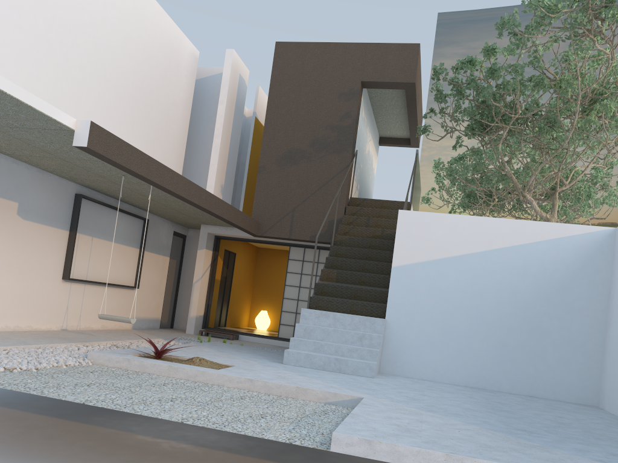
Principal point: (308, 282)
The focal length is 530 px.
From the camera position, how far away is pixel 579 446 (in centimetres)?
385

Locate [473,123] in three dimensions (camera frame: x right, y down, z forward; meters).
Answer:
(3.03, -2.92, 9.83)

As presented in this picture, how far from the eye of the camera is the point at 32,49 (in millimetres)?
6775

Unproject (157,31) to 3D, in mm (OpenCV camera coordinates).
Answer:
(-2694, -4473, 9495)

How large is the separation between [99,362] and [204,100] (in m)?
7.90

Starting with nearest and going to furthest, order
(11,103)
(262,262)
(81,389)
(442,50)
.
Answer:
(81,389), (11,103), (262,262), (442,50)

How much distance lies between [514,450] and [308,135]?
25.1ft

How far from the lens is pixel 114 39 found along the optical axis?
834 centimetres

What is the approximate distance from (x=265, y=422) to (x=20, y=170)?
5140mm

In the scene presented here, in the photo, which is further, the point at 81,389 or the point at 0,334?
the point at 0,334

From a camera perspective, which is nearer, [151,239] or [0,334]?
[0,334]

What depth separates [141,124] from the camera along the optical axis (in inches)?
368

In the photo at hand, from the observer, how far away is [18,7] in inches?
255

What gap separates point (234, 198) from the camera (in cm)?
1385

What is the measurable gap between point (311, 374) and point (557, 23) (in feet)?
66.0

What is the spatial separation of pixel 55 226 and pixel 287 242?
4.28m

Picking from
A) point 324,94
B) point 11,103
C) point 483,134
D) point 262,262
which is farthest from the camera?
point 262,262

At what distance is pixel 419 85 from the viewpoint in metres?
10.6

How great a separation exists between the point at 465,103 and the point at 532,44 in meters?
14.0

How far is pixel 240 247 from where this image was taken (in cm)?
1240

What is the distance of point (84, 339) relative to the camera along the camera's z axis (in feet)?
23.5

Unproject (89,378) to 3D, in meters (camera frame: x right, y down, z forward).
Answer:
(-1.89, 0.84, 4.60)

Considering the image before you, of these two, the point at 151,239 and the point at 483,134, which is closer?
the point at 483,134
